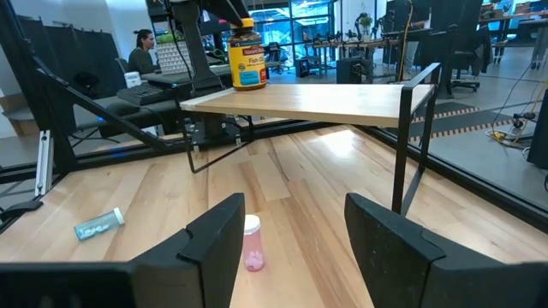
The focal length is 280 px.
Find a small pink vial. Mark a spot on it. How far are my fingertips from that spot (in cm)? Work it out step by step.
Where the fingertips would meet: at (298, 202), depth ~ 10.9 cm
Small pink vial: at (250, 242), depth ~ 29.7 cm
Forward = object depth - fingertip depth = 29.7 - 10.9 = 18.8 cm
Right of the fingertips ~ -3.3 cm
Down from the fingertips ~ 7.5 cm
Straight-line distance = sqrt(forward**2 + right**2 + down**2) = sqrt(18.8**2 + (-3.3)**2 + 7.5**2) = 20.5 cm
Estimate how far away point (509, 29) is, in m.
4.559
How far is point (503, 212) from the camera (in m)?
0.358
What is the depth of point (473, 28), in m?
3.859
